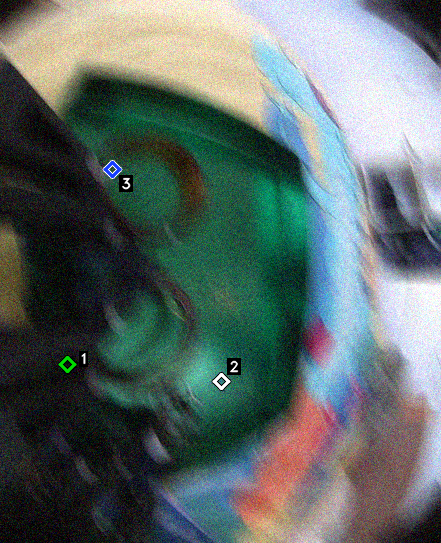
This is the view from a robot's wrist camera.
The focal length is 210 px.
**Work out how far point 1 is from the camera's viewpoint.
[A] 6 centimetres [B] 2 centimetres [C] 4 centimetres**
[A] 6 centimetres

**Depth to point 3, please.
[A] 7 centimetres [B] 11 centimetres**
[B] 11 centimetres

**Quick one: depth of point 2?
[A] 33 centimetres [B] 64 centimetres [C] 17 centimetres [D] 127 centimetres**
[C] 17 centimetres

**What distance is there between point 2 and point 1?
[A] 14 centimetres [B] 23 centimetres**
[A] 14 centimetres

